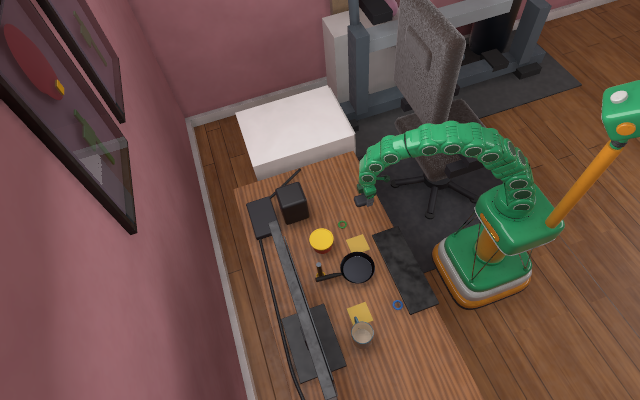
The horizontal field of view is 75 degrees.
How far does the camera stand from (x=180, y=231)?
79.56 inches

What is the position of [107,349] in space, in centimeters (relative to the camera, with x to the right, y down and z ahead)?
(-48.1, 33.8, 93.7)

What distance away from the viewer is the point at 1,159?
77.9cm

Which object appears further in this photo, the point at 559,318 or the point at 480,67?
the point at 480,67

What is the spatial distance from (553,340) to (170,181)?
2.342 m

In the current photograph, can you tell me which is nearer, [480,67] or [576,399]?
[576,399]

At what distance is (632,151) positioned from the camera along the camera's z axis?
3.108 metres

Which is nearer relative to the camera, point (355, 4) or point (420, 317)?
point (420, 317)

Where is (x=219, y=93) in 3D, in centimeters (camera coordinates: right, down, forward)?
(-84.4, -89.4, 347.8)

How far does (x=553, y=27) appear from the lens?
398.1 centimetres

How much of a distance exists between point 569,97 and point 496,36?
80.2 centimetres

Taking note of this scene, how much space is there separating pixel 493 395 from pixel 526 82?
2596 millimetres

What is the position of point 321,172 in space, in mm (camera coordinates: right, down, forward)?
(8, -150, 2259)

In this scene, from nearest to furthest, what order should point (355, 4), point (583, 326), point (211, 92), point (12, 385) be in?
point (12, 385), point (583, 326), point (355, 4), point (211, 92)

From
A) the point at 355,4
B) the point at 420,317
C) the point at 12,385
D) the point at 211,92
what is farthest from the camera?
the point at 211,92

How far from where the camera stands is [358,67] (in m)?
2.957

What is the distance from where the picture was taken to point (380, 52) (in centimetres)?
324.1

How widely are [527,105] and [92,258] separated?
346.6 centimetres

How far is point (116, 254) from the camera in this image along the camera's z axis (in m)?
1.163

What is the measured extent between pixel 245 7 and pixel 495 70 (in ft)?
6.950

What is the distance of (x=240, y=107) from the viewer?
142.38 inches

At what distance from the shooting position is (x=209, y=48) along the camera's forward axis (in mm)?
3130

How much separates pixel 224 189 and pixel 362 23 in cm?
162.2
